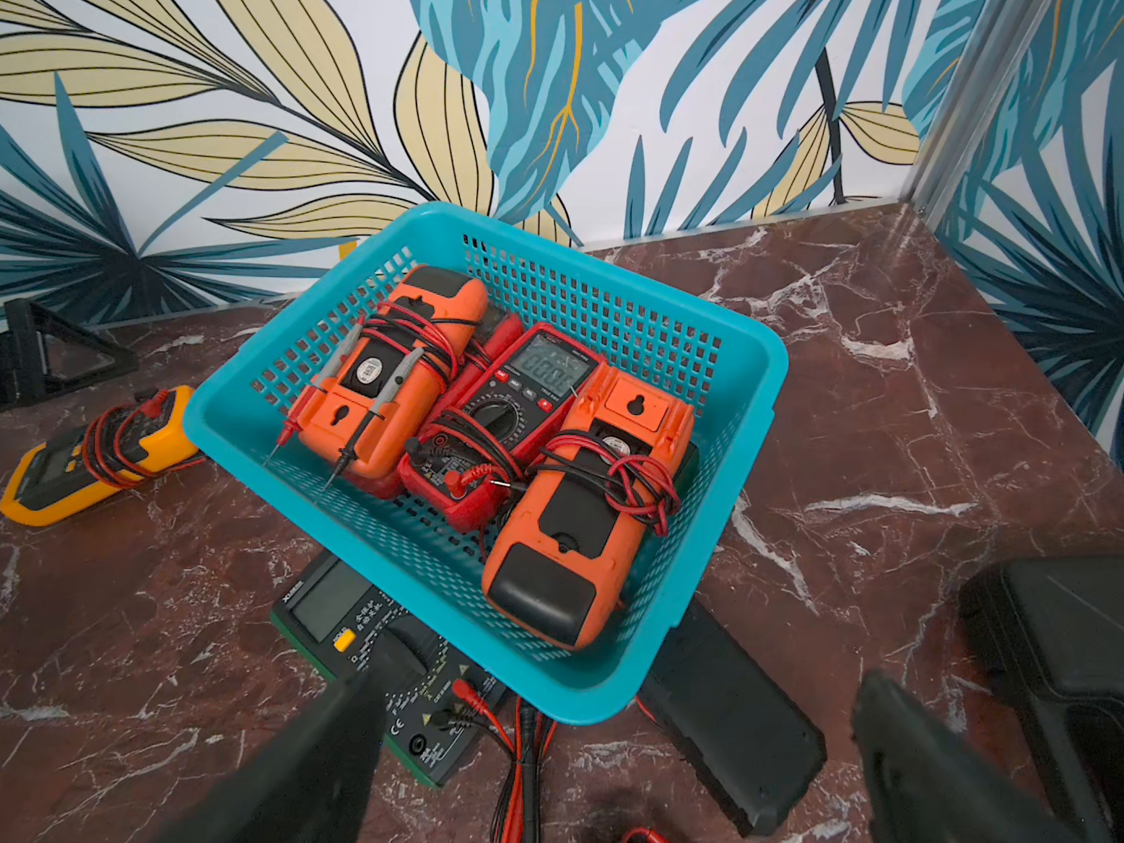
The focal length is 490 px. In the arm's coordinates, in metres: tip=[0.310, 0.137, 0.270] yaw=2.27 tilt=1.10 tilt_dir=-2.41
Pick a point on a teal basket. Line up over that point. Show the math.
Teal basket: at (761, 426)
Where the gripper would land: (637, 770)
Offset right in the picture: about 0.083 m
Offset up in the picture: about 0.162 m
Picture right, in the arm's axes = (cos(yaw), sin(yaw)) = (cos(2.27), sin(2.27)) = (-0.644, 0.765)
Picture up, in the arm's axes = (-sin(yaw), cos(yaw)) = (-0.765, -0.644)
Move = offset right * picture right + offset up * picture up = 0.083 * (-0.644, 0.765) + 0.162 * (-0.765, -0.644) = (-0.177, -0.041) m
Target = tip + move = (0.310, 0.137) + (-0.177, -0.041) = (0.133, 0.096) m
Distance to move = sqrt((-0.177)^2 + (-0.041)^2) = 0.182 m
Already lined up (within 0.02 m)? 0.182 >= 0.02, so no
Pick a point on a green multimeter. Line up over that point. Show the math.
Green multimeter: at (377, 636)
Where the gripper would land: (637, 770)
Offset right in the picture: about -0.171 m
Offset up in the picture: about 0.065 m
Picture right, in the arm's axes = (cos(yaw), sin(yaw)) = (cos(2.27), sin(2.27)) = (-0.644, 0.765)
Picture up, in the arm's axes = (-sin(yaw), cos(yaw)) = (-0.765, -0.644)
Move = offset right * picture right + offset up * picture up = -0.171 * (-0.644, 0.765) + 0.065 * (-0.765, -0.644) = (0.060, -0.173) m
Target = tip + move = (0.310, 0.137) + (0.060, -0.173) = (0.370, -0.036) m
Distance to move = sqrt(0.060^2 + (-0.173)^2) = 0.183 m
Already lined up (within 0.02 m)? 0.183 >= 0.02, so no
